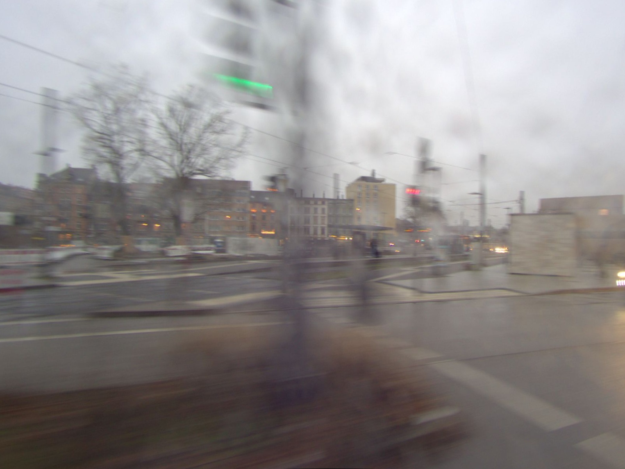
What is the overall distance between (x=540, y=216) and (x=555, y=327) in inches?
198

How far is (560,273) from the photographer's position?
17.2 metres

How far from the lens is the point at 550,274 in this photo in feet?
57.3

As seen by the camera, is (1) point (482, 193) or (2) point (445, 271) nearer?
(2) point (445, 271)

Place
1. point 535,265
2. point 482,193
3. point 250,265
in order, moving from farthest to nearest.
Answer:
point 482,193 → point 250,265 → point 535,265

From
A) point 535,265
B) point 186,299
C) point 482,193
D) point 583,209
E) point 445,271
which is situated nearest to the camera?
point 186,299

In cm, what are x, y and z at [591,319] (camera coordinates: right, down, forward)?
(522, 154, 691)

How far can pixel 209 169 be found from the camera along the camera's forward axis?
4827 centimetres

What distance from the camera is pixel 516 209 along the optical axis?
18.4m

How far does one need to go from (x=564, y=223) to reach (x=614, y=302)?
8833 mm

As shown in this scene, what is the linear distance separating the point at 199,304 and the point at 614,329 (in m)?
8.08

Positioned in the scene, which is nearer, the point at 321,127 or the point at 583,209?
the point at 321,127

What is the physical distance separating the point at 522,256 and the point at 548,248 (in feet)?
3.71

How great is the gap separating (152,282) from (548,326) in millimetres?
17854

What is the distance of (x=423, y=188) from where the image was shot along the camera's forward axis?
1102cm

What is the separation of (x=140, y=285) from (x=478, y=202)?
67.0 ft

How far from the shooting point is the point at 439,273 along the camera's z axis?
16.2 metres

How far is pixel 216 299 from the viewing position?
994 cm

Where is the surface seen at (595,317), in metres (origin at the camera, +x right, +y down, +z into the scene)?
(5.57, 1.58, 7.26)

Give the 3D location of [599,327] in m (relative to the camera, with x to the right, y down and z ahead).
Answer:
(4.93, 1.53, 6.34)

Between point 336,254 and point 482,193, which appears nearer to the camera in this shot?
point 336,254

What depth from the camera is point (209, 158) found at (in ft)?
150

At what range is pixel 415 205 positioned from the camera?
11.4 metres
